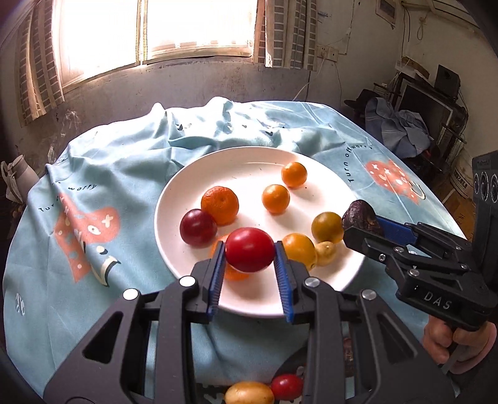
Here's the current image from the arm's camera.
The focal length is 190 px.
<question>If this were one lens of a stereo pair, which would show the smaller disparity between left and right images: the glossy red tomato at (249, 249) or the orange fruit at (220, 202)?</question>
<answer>The orange fruit.</answer>
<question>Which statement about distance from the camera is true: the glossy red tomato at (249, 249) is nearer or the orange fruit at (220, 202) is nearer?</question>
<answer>The glossy red tomato is nearer.</answer>
